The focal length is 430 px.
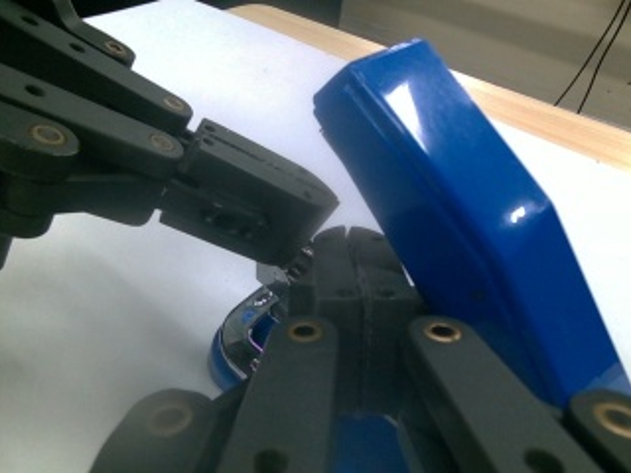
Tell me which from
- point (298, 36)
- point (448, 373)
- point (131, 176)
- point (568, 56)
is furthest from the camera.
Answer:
point (568, 56)

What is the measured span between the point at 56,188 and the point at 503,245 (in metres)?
0.08

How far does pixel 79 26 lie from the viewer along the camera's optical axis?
104 millimetres

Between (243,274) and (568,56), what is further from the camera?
(568,56)

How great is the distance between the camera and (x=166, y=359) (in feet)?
0.46

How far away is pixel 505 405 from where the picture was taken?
0.154ft

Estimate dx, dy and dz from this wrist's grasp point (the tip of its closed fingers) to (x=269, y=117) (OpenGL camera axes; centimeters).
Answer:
(-3.5, 8.0, -14.3)

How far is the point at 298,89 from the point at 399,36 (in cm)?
127.9

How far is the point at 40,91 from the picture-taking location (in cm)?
7.7

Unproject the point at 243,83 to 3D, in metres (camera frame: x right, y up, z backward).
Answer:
(-0.048, 0.103, -0.287)

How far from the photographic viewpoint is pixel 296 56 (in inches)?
12.75

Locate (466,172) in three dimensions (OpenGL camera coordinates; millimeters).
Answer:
(23, 10, -66)

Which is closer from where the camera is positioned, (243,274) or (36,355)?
(36,355)

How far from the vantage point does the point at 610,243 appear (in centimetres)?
19.1

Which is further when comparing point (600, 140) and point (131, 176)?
point (600, 140)

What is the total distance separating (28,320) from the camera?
0.15 metres

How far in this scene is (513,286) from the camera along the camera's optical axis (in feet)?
0.23

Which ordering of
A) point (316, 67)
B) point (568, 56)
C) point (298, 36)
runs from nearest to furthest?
point (316, 67) < point (298, 36) < point (568, 56)

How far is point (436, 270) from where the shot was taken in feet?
0.23

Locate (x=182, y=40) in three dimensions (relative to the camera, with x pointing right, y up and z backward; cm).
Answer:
(-10.5, 15.5, -33.6)

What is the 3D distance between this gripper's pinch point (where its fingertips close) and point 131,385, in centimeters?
7.8

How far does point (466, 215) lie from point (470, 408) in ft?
0.10

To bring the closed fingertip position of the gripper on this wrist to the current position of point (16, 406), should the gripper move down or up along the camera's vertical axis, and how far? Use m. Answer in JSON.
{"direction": "down", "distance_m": 0.043}

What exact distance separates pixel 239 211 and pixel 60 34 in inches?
2.26

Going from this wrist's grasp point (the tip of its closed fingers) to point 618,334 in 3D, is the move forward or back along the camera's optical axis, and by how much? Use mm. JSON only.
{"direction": "forward", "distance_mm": 44}

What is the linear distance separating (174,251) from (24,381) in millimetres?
67
